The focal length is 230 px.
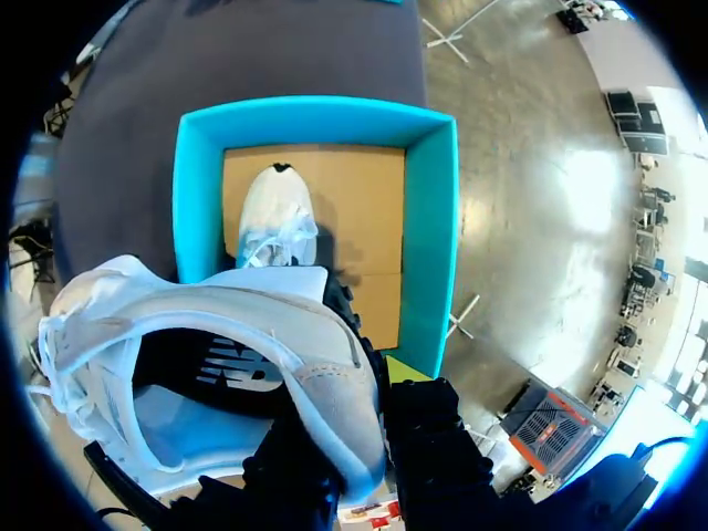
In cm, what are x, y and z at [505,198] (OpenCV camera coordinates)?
(94.0, -51.1, 136.7)

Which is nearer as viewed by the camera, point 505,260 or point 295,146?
point 295,146

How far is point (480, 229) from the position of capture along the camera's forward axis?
1351mm

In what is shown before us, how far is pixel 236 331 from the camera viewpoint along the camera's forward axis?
7.0 centimetres

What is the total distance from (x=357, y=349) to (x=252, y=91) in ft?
1.327

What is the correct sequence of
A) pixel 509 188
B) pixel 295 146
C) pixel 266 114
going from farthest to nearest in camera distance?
pixel 509 188 → pixel 295 146 → pixel 266 114

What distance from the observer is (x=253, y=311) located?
7.7 cm

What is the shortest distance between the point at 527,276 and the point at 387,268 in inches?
70.32

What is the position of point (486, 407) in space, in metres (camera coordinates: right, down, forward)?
(1.244, 1.448, 1.956)

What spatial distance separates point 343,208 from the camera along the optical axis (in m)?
0.339

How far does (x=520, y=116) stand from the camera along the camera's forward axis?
1241 mm

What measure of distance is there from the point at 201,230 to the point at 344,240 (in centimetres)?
20.7

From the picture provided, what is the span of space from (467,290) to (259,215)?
142.8 centimetres

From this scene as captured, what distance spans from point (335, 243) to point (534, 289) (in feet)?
6.734

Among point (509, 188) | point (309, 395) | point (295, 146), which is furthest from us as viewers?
point (509, 188)

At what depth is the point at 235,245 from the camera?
0.307 metres

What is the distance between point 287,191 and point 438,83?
1401mm

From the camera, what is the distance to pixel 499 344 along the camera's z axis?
1.724 meters

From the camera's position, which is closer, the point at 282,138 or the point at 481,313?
the point at 282,138

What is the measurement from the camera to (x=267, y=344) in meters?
0.069

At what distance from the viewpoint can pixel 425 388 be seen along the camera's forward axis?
84mm

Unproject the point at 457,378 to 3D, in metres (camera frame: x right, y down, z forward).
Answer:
(0.707, 0.861, 1.646)

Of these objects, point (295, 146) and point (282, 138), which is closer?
point (282, 138)
